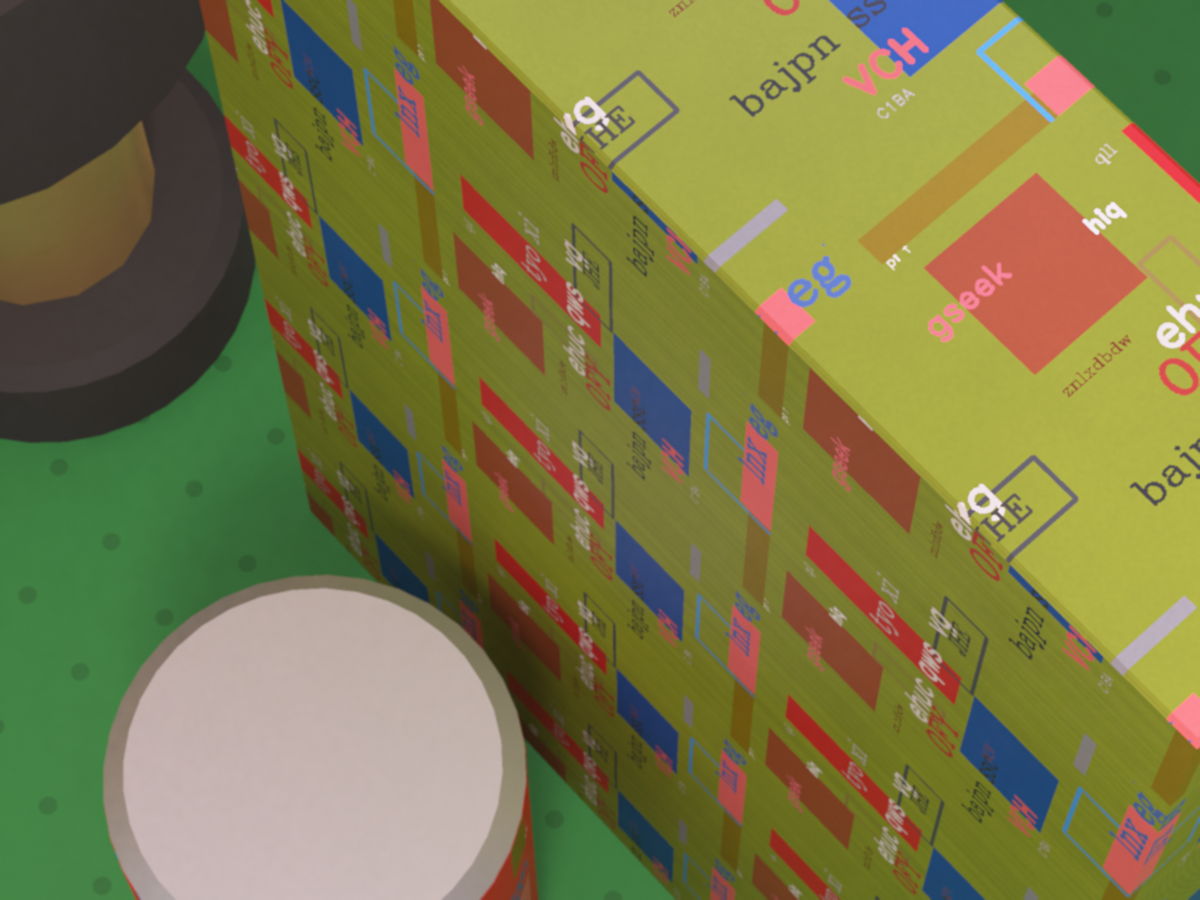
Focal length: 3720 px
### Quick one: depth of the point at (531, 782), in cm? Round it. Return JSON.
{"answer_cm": 76}

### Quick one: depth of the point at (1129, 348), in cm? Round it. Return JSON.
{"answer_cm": 46}

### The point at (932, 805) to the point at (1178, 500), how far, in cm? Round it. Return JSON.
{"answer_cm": 11}

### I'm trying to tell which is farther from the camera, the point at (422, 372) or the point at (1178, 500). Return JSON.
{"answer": "point at (422, 372)"}

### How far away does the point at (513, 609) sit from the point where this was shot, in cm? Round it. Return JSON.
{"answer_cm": 69}

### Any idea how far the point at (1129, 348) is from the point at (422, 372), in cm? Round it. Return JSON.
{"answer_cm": 19}

